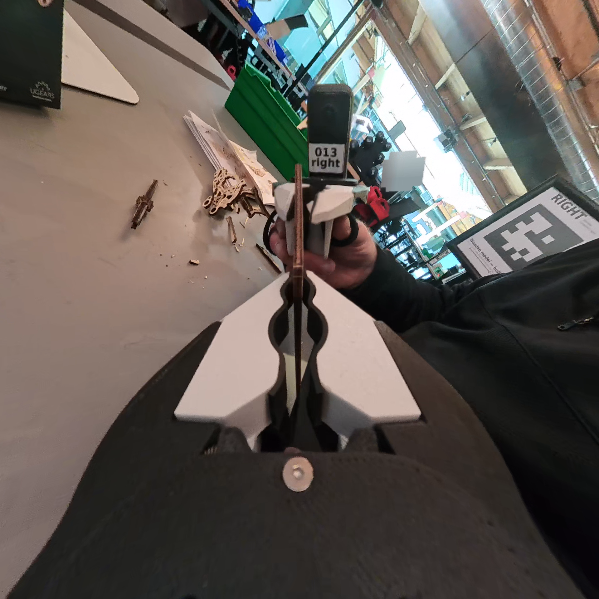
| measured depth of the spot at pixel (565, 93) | 277 cm |
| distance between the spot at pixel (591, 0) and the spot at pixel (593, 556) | 484 cm |
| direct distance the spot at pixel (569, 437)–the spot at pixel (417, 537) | 24 cm |
